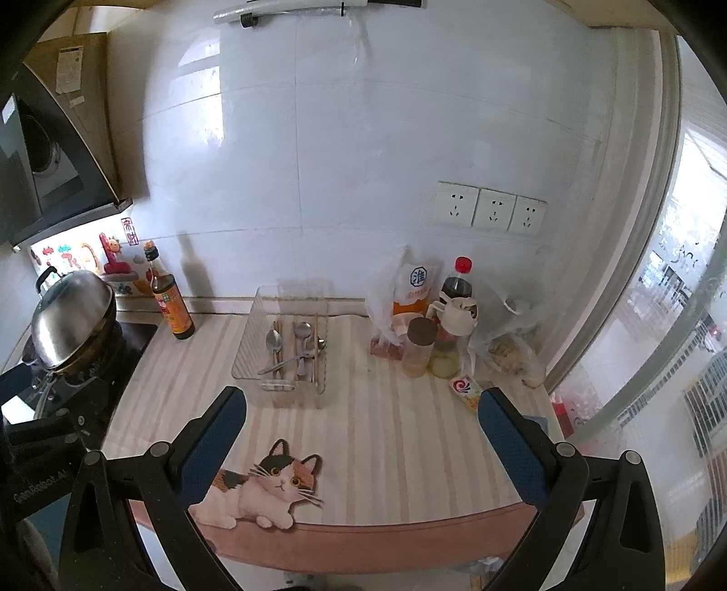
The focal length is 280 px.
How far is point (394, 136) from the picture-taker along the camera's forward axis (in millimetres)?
425

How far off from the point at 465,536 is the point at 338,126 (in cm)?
71.0

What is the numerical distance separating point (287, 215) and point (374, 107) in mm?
266

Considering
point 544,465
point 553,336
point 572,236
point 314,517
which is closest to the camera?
point 544,465

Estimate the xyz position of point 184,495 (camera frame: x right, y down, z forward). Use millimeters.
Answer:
(-52, 54, 56)

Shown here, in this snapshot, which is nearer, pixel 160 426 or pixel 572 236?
pixel 160 426

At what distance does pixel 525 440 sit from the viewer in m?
0.071

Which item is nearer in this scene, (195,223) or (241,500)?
(241,500)

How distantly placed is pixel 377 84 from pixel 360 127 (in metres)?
0.086

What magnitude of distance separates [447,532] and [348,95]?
727mm

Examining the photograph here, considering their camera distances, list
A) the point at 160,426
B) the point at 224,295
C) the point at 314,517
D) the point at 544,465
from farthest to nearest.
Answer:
the point at 224,295
the point at 160,426
the point at 314,517
the point at 544,465

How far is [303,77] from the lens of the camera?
0.346m

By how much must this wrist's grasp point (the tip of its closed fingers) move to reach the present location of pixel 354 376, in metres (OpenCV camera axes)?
(-0.022, 0.101, 0.424)

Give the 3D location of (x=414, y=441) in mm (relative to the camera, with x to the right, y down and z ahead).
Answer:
(88, 236, 455)

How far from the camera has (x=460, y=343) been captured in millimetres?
503

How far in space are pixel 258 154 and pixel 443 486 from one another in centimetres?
66.3

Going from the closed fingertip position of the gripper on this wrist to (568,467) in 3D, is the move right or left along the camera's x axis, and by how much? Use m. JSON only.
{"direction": "right", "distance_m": 0.057}

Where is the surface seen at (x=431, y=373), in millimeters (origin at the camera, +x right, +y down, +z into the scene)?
(139, 138, 567)

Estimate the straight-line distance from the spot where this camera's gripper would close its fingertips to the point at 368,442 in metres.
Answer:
0.377

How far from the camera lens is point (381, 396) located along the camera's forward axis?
52.3cm

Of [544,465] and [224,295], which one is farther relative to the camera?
[224,295]

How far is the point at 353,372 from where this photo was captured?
562mm

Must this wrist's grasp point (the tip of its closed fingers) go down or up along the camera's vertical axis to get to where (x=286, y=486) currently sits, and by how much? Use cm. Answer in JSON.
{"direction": "down", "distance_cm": 25.0}

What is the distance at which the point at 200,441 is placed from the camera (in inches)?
2.77

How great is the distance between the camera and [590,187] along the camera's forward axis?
451mm

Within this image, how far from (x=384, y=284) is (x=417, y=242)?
0.115 metres

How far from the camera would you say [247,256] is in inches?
22.85
